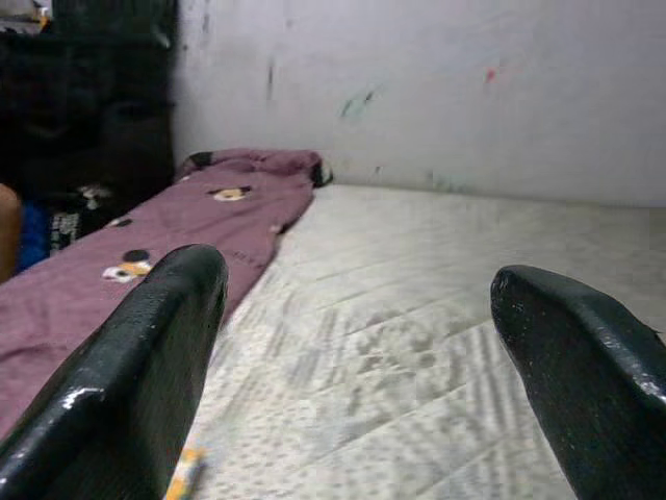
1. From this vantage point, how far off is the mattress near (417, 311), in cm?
It's about 78.2 centimetres away.
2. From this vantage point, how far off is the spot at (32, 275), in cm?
It's about 82.9 centimetres away.
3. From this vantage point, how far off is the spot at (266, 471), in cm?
It's about 47.6 centimetres away.
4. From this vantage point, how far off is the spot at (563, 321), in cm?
It's about 7.5 centimetres away.
